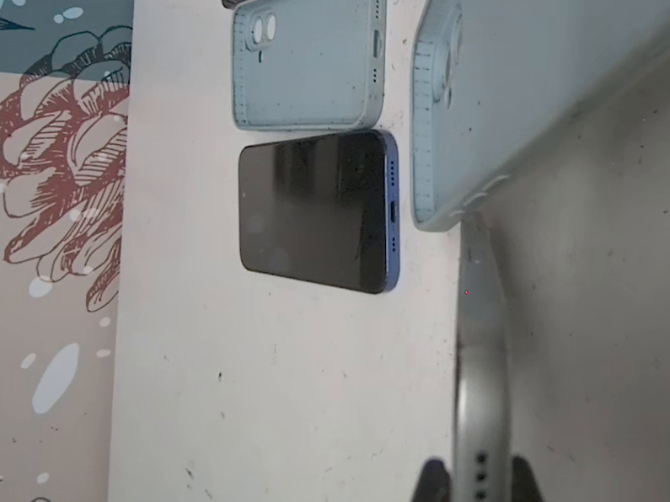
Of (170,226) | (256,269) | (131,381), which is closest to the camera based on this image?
(256,269)

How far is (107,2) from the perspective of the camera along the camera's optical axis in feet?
1.969

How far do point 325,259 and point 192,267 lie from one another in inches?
8.15

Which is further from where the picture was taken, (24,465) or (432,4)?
(24,465)

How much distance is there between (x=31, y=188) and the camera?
0.617 m

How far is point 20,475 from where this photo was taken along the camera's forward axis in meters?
0.678

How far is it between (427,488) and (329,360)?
228mm

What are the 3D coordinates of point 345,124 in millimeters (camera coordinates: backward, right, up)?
(-287, 6, 60)

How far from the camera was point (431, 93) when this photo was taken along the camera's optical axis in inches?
8.25

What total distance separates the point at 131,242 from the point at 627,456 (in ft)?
1.758

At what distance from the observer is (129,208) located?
2.031ft

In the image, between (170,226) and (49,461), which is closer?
(170,226)

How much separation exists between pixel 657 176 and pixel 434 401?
13.3 cm

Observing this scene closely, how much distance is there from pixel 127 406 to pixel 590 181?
0.562m

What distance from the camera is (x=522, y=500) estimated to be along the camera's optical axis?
83 millimetres

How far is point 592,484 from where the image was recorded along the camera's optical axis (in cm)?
18.3

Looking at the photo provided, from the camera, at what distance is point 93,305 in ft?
2.195

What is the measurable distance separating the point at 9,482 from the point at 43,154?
0.982 ft

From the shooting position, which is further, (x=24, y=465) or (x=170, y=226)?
(x=24, y=465)

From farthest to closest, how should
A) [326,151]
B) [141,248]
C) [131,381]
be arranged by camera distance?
[131,381] > [141,248] > [326,151]

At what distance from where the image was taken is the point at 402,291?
0.854ft

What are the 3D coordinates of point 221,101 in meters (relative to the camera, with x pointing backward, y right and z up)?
(-0.424, -0.077, 0.101)

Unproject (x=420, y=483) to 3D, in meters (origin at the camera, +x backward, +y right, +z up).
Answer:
(-0.092, 0.014, -0.033)
